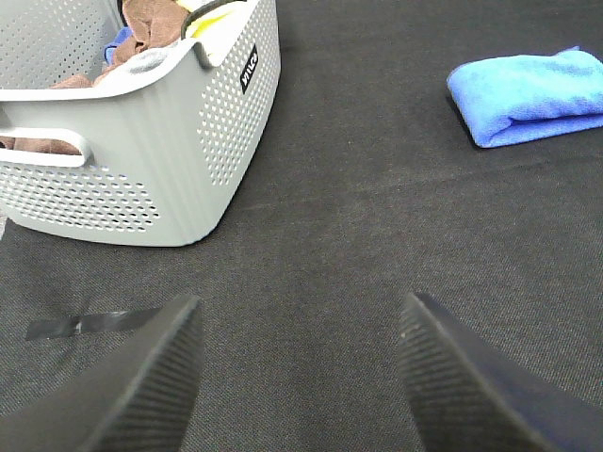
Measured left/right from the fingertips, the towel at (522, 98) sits 9.2 inches right.
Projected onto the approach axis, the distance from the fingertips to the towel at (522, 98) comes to 15.1 inches.
